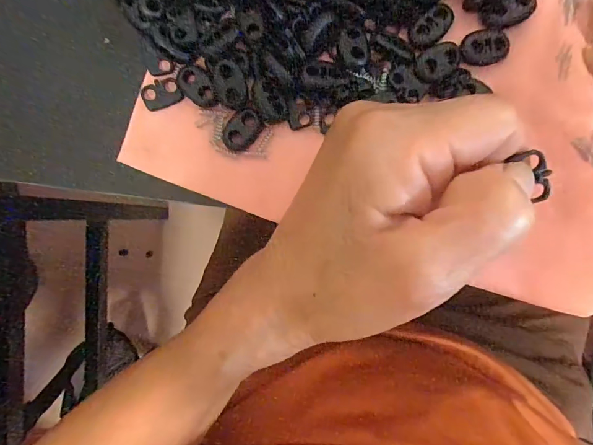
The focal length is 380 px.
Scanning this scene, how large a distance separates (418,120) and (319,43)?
0.277 ft

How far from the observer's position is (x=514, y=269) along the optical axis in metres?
0.177

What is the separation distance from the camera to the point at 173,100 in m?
0.180

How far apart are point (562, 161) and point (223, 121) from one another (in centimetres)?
15.6

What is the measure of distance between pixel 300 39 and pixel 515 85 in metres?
0.099

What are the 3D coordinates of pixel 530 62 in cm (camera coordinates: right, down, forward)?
(10.5, -7.2, 17.2)

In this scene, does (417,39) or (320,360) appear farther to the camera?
(320,360)

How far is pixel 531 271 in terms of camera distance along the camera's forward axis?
0.177 m

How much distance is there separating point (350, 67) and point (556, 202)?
112 mm

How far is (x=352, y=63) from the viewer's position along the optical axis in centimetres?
17.1

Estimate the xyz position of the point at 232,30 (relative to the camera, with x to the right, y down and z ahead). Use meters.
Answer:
(-0.029, -0.087, 0.173)

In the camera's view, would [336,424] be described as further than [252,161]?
Yes

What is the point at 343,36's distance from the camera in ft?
0.556

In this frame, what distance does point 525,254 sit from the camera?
0.579 ft

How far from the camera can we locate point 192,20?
173 mm

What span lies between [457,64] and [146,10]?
143 millimetres

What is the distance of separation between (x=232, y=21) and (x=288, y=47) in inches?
1.09

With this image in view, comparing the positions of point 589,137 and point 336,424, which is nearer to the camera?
point 589,137

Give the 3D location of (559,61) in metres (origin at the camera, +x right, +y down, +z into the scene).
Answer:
(0.118, -0.072, 0.171)

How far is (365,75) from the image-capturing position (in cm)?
17.2

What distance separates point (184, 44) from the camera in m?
0.174
